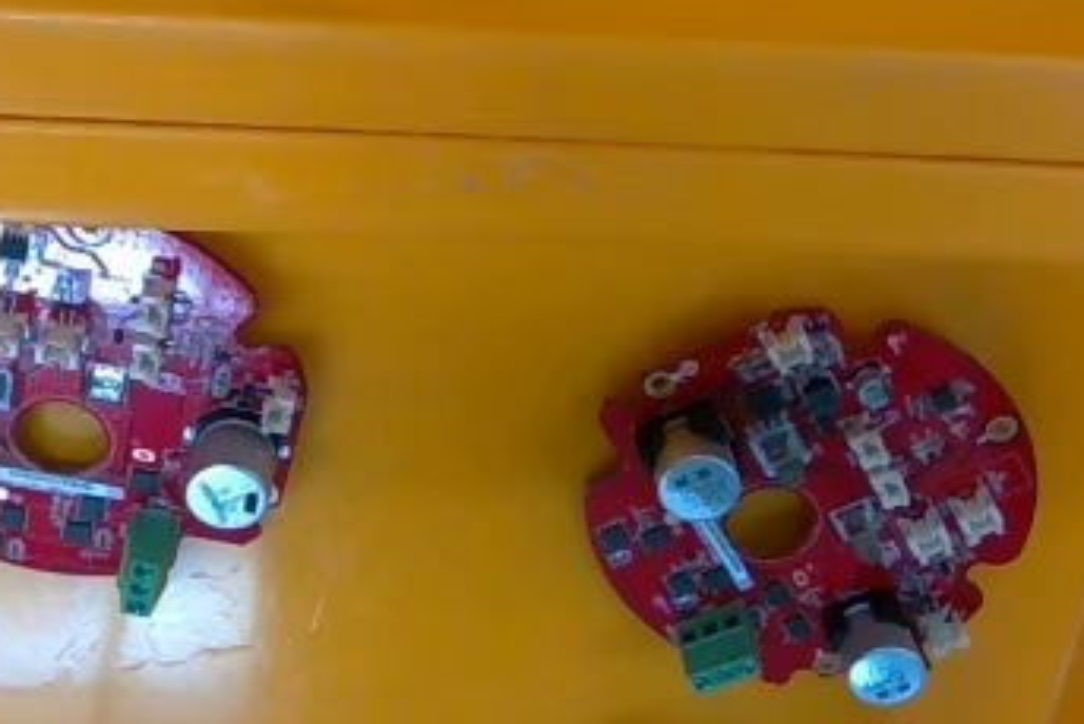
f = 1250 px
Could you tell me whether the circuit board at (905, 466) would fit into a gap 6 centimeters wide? No
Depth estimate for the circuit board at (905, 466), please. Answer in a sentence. The circuit board at (905, 466) is at a depth of 25.3 centimeters.
